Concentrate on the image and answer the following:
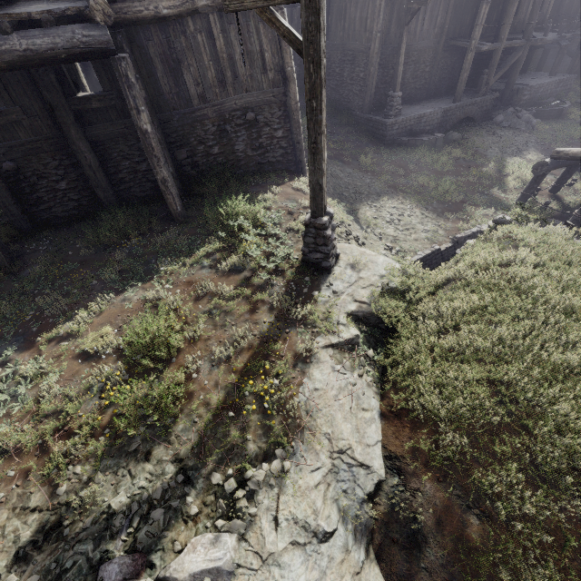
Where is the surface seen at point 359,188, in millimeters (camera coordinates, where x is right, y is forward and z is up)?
(3330, 13930, 4897)

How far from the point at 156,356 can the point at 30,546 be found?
2686 mm

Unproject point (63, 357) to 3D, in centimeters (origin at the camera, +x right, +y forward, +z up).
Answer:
(-428, 546, -126)

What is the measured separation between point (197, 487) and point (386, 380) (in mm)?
3366

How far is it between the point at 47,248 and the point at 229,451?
847 centimetres

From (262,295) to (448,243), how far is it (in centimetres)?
779

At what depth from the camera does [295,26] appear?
17.4 m

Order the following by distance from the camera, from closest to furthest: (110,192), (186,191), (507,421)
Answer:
(507,421) < (110,192) < (186,191)

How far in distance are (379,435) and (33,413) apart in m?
5.56

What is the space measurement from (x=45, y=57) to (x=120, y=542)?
28.7 feet

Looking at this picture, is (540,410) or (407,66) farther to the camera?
(407,66)

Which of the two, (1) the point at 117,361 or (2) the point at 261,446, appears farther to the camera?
(1) the point at 117,361

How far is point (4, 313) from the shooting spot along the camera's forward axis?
6.44 metres

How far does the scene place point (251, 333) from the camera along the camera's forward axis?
5.53m

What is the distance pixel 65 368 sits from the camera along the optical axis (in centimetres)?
527

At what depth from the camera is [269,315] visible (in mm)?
5836

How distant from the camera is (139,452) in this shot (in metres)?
4.14

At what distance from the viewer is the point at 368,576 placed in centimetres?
341

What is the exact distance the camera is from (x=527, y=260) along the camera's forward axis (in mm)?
5555

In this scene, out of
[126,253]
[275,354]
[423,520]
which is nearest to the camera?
[423,520]

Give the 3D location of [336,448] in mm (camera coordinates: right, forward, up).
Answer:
(650, 4121, -2234)

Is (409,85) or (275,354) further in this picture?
(409,85)

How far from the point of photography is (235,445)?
13.6 ft
